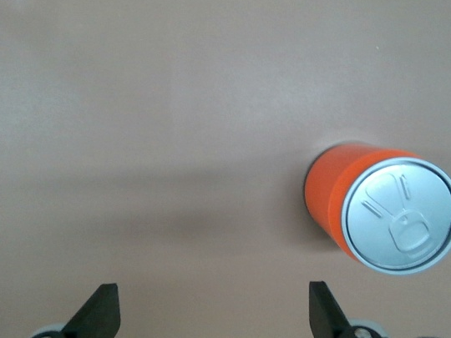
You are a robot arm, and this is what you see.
Is the orange can less than 20 cm from where the fingers end? Return a boolean.
Answer: false
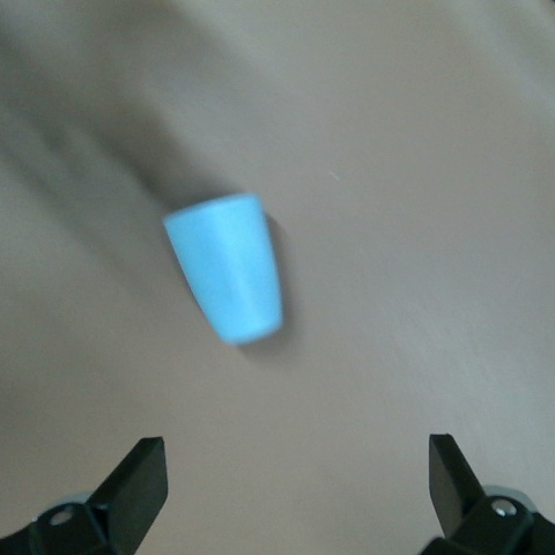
Is the cup less than 32 cm from where the fingers end? Return a boolean.
Answer: true
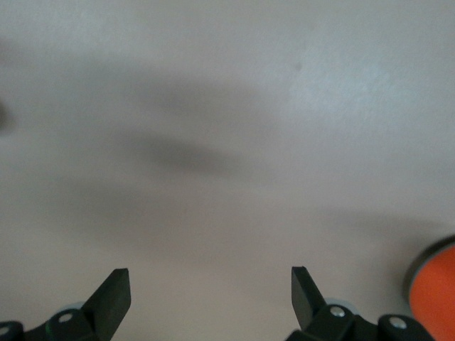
Is the orange can less than 20 cm from where the fingers end? Return a boolean.
Answer: false
